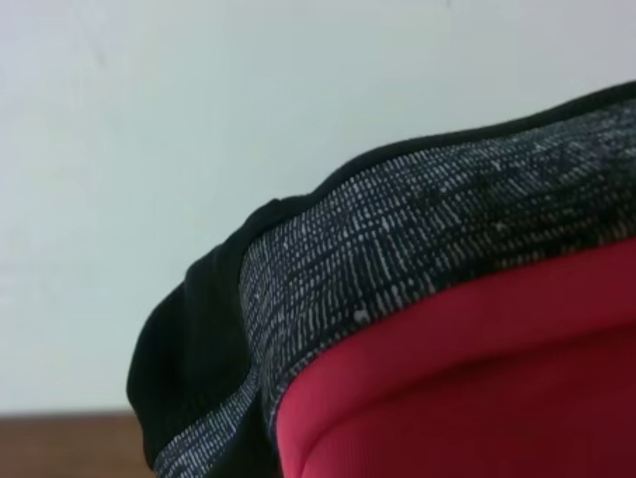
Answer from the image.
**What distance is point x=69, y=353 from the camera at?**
It's about 13.7 in away.

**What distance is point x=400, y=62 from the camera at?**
It's about 8.9 in away.

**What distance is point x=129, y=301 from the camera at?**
It's about 12.5 in away.

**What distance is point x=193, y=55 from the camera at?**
It's about 8.9 in away.

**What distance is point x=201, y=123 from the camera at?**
It's about 9.7 in away.

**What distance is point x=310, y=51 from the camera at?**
It's about 8.9 in away.

